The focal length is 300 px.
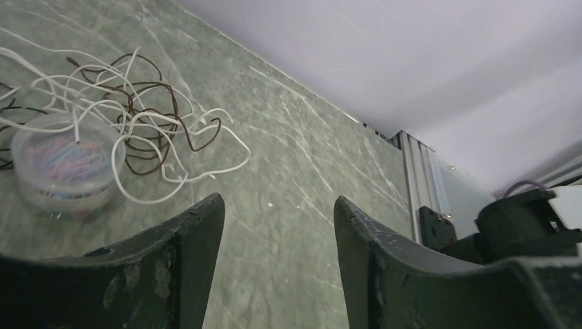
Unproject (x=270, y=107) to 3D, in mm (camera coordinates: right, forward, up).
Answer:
(-27, 415, 82)

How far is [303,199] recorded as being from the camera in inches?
13.52

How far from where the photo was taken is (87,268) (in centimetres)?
5.2

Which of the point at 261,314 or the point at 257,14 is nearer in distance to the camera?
the point at 261,314

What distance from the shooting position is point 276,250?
0.934 ft

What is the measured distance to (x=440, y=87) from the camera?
0.52 m

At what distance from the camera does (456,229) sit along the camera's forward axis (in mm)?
476

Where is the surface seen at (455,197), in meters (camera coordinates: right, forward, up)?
(0.306, 0.545, -0.057)

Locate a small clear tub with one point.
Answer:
(65, 168)

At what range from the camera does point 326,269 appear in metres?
0.30

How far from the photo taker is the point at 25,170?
17.5 centimetres

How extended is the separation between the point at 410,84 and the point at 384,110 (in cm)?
6.7

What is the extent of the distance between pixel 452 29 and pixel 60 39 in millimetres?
517

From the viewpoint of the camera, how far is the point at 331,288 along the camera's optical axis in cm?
29.2

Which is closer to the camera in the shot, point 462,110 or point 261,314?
point 261,314

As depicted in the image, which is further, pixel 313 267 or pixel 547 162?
pixel 547 162

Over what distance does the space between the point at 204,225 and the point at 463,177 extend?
0.64 metres

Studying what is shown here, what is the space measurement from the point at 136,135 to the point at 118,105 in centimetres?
3.9
